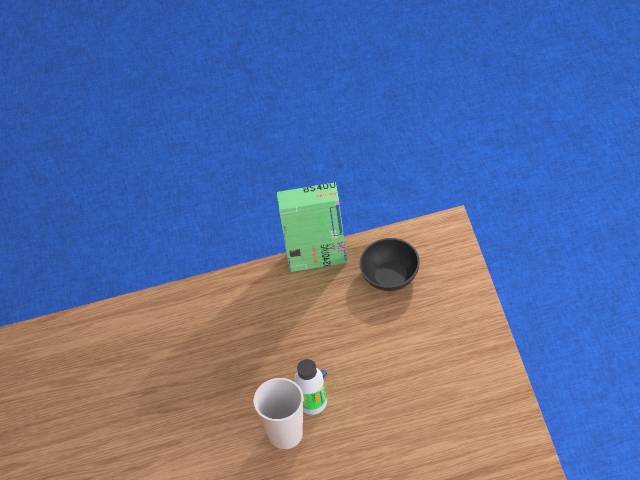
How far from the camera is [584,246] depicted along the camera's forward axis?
14.272ft

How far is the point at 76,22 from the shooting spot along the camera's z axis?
15.815 ft

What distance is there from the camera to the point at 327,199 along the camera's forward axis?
3.407 metres

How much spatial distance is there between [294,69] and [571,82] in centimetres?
60.1

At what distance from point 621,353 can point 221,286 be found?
100.8 cm

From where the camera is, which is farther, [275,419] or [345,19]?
[345,19]

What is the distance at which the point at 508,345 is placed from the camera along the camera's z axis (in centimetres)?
342.7

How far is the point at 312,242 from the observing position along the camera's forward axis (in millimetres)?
3486

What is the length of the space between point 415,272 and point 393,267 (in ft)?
0.204

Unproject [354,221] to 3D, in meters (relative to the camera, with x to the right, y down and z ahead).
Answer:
(0.071, -0.038, 4.437)

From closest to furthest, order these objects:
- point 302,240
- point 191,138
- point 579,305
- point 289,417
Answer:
point 289,417, point 302,240, point 579,305, point 191,138

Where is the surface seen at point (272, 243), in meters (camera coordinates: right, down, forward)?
(-0.098, 0.007, 4.423)

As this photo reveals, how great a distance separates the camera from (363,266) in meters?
3.507

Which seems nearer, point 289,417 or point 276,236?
point 289,417

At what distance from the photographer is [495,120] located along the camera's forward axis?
14.946ft

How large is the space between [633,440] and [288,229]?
3.250ft

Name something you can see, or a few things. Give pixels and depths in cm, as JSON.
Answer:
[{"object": "bowl", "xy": [389, 264], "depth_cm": 353.2}, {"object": "bottle", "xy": [311, 387], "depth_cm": 332.4}]

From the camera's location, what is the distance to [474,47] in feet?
15.341
